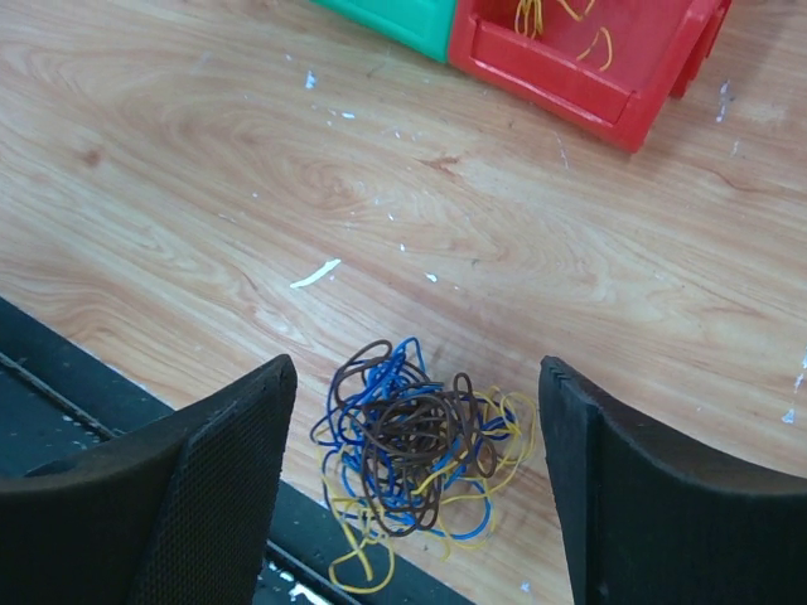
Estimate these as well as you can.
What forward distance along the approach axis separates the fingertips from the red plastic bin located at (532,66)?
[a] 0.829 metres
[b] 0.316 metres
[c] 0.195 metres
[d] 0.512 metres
c
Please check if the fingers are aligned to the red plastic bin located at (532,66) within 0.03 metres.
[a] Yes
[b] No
b
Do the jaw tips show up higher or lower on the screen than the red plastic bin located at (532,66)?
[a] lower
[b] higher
a
